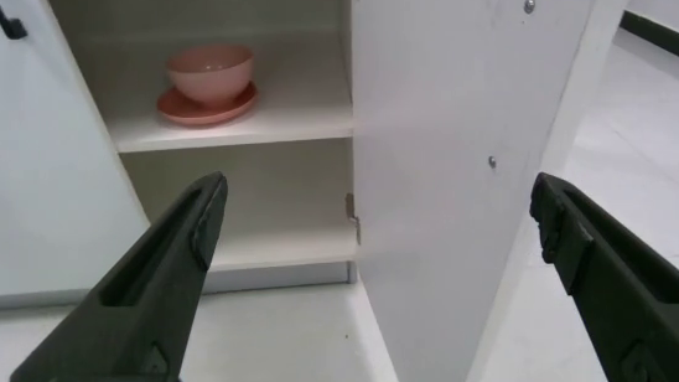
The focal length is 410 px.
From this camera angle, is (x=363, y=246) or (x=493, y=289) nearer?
(x=493, y=289)

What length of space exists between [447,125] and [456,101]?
27 mm

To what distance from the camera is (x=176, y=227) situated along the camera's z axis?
103 mm

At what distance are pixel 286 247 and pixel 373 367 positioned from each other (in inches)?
11.00

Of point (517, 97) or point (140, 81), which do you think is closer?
point (517, 97)

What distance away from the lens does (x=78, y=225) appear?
68.6 centimetres

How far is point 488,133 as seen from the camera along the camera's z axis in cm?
25.9

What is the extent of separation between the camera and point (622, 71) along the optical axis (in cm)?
157.6

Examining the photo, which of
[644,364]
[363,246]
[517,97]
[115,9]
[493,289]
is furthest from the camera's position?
[115,9]

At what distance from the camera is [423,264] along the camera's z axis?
1.403 feet

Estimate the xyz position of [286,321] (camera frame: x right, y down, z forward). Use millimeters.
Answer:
(-104, 264, 815)

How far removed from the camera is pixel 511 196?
0.246 meters

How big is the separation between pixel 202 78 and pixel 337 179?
1.285 feet

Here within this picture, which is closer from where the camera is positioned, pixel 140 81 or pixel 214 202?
pixel 214 202

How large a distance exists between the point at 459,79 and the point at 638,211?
1.015 meters

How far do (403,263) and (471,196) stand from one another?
22.1 cm

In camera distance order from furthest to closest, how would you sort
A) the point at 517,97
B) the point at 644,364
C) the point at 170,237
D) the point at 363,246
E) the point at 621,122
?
the point at 621,122
the point at 363,246
the point at 517,97
the point at 170,237
the point at 644,364

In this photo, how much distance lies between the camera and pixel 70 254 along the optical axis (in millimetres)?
729

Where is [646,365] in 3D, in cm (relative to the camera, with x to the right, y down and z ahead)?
(5.7, 3.3, 7.3)

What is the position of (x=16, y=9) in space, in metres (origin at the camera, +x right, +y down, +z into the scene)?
(-0.372, -0.210, 0.482)

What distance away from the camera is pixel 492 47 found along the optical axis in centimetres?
23.9

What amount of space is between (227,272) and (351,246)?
0.266m

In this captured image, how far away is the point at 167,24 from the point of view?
962 millimetres
